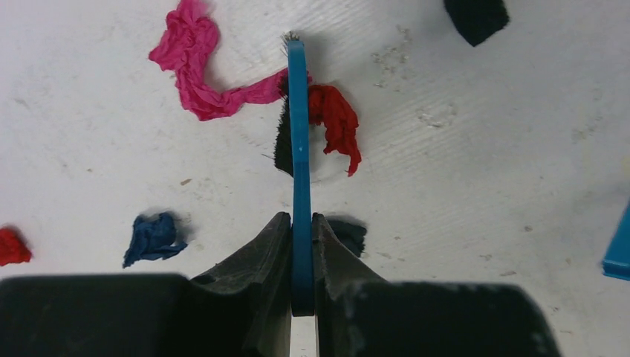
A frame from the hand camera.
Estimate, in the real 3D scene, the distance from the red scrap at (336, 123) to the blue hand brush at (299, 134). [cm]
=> 7.6 centimeters
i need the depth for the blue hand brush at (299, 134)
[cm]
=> 14.5 centimeters
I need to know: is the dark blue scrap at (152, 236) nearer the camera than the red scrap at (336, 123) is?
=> no
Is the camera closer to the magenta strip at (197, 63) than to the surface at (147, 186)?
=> yes
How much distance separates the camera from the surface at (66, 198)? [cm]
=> 31.9 centimeters
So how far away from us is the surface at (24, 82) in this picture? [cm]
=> 26.4 centimeters
